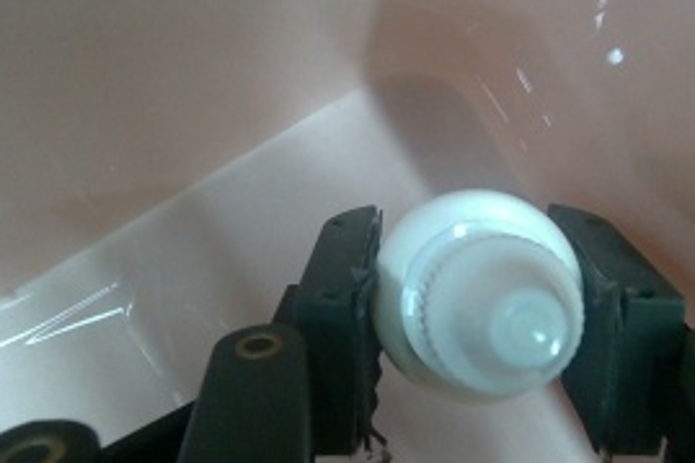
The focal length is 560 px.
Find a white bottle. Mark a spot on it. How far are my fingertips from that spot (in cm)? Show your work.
Where the fingertips would meet: at (459, 252), depth ~ 11.2 cm
White bottle: at (479, 301), depth ~ 7.4 cm
Forward = object depth - fingertip depth = 7.4 - 11.2 = -3.8 cm
Right of the fingertips ~ 0.0 cm
Down from the fingertips ~ 0.4 cm
Distance = sqrt(forward**2 + right**2 + down**2) = sqrt((-3.8)**2 + 0.0**2 + 0.4**2) = 3.8 cm
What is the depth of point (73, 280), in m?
0.134
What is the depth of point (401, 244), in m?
0.085
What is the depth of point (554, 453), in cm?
13.4
